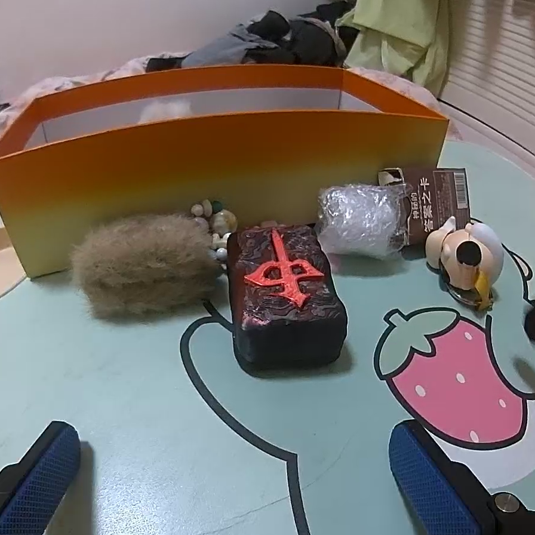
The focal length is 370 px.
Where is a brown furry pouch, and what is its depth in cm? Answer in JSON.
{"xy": [144, 266], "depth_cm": 13.9}
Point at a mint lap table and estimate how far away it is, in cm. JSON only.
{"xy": [129, 469], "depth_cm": 11.2}
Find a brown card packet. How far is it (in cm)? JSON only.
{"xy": [436, 203], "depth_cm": 17.1}
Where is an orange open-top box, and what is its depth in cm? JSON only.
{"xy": [212, 164], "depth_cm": 15.3}
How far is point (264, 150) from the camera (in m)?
0.155
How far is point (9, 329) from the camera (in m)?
0.153
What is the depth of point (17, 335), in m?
0.151
